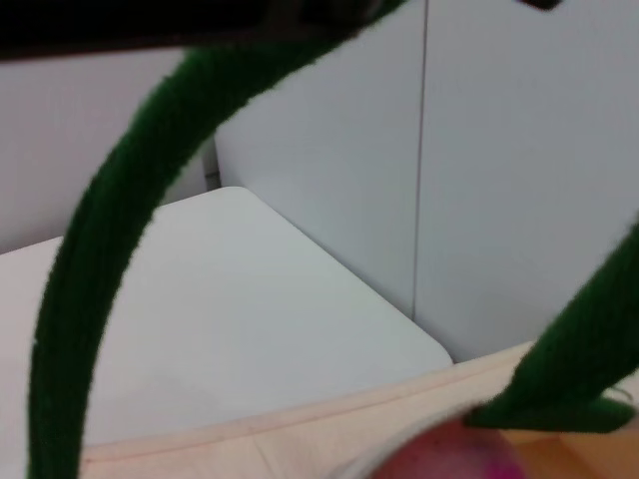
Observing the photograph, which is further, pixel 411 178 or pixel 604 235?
pixel 411 178

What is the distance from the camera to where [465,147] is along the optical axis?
394 mm

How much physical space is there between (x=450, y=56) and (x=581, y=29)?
0.310ft

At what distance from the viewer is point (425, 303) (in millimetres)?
481

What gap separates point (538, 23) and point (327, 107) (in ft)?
0.744

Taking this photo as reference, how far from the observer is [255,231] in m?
0.636

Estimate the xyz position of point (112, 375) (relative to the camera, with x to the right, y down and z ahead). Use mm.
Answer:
(-161, 102, 460)

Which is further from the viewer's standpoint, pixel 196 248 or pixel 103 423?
pixel 196 248

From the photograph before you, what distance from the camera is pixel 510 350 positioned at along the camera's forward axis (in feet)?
1.353

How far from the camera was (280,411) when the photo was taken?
0.400m

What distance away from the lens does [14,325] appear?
522mm

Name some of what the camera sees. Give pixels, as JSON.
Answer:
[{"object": "pink peach", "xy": [453, 459]}]

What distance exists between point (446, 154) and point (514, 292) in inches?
4.04

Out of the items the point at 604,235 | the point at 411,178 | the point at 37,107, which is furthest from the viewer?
the point at 37,107

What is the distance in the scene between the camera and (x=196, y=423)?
1.362ft

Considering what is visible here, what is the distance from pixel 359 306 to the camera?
0.515m

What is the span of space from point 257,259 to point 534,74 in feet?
1.089

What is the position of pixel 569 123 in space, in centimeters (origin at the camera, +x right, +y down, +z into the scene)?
(12.8, -6.2, 32.1)
